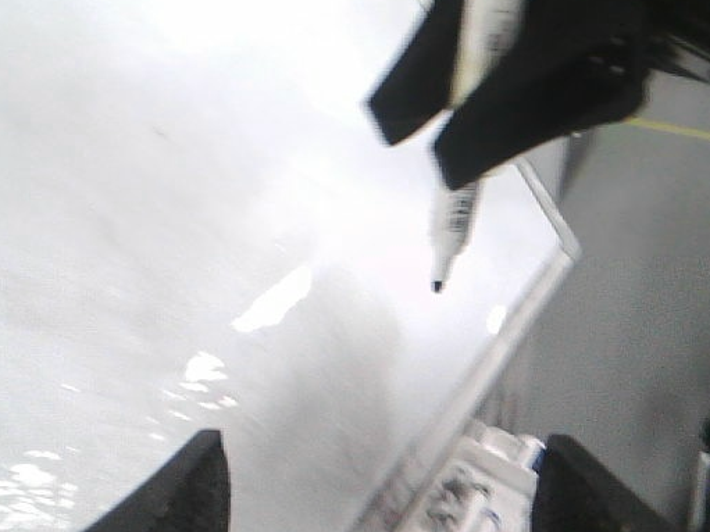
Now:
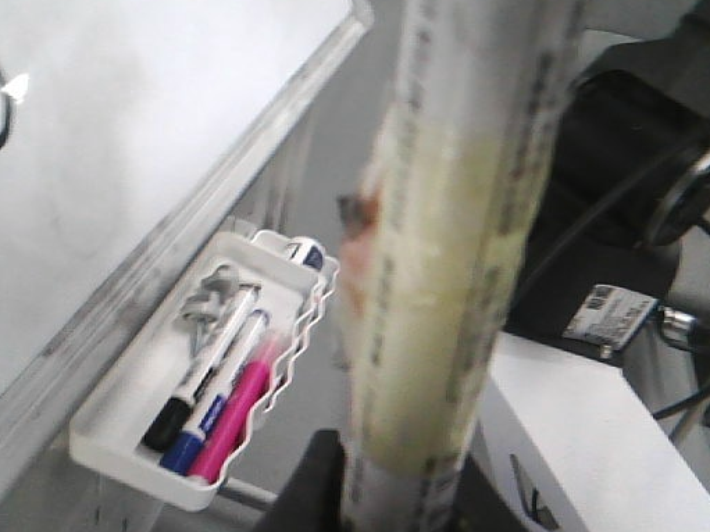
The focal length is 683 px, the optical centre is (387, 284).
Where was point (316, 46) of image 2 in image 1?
[527, 288]
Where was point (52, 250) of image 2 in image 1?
[343, 474]
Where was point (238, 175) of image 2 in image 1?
[466, 404]
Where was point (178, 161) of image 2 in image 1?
[423, 399]
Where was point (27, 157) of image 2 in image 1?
[330, 410]
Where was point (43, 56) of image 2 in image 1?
[340, 341]
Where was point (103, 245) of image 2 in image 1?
[374, 467]
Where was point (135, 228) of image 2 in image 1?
[394, 453]
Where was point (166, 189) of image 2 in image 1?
[414, 421]
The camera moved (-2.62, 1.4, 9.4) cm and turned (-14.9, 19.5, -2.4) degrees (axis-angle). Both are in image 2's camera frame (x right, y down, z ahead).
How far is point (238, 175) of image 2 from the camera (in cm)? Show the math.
Match in image 1: (466, 404)
Lens distortion: small
Corrected for the turn = (466, 404) rotated by (14.9, -19.5, 2.4) degrees = (228, 222)
Disparity in y = 222 − 175 = 47 px
Pixels from centre = 222 − 284 = -62 px
Depth = (focal length × move down − pixels from centre × move ahead) / disparity = (683 × 1.4 − (-62) × 9.4) / 47 = (956.2 − (-582.8)) / 47 = 1539 / 47 = 32.7 cm
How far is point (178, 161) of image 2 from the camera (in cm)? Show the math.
Match in image 1: (423, 399)
Lens distortion: small
Corrected for the turn = (423, 399) rotated by (14.9, -19.5, 2.4) degrees = (183, 216)
Disparity in y = 216 − 161 = 55 px
Pixels from centre = 216 − 284 = -68 px
Depth = (focal length × move down − pixels from centre × move ahead) / disparity = (683 × 1.4 − (-68) × 9.4) / 55 = (956.2 − (-639.2)) / 55 = 1595.4 / 55 = 29.0 cm
